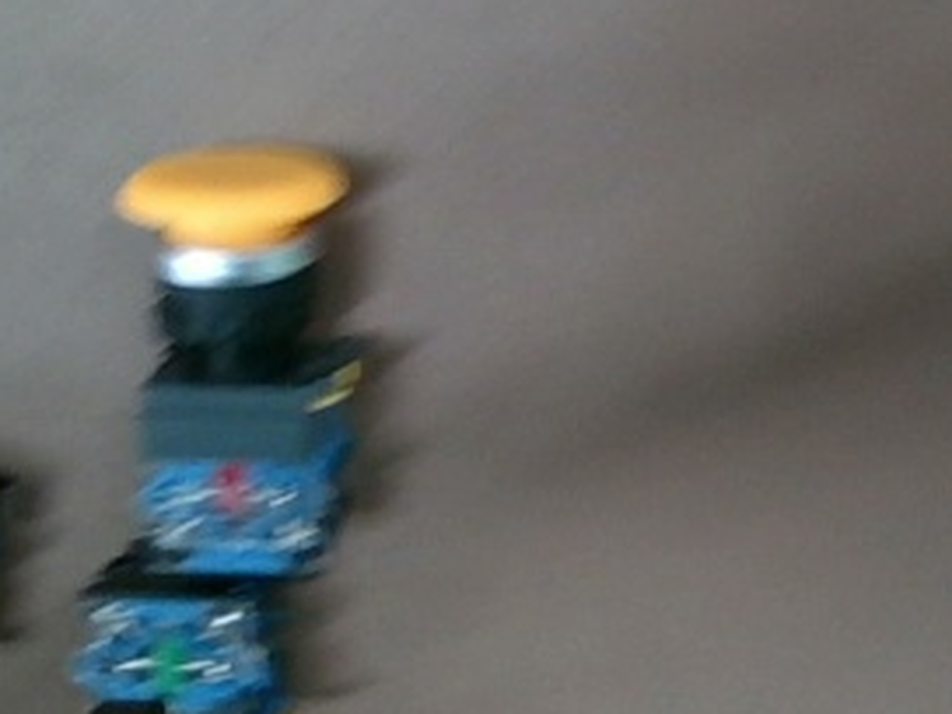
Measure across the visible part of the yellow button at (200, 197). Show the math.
Actual size: about 4.0 cm
Edges: (117, 197), (341, 197)
Size in pixels = 341 - 117 = 224 px
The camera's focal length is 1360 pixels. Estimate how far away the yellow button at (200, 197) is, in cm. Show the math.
Distance = focal length * actual size / size in pixels = 1360 * 4.0 / 224 = 24.3 cm
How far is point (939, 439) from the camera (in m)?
0.288
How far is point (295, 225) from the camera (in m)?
0.251
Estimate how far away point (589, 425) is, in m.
0.286
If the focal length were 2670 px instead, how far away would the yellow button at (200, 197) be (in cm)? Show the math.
Distance = focal length * actual size / size in pixels = 2670 * 4.0 / 224 = 47.7 cm
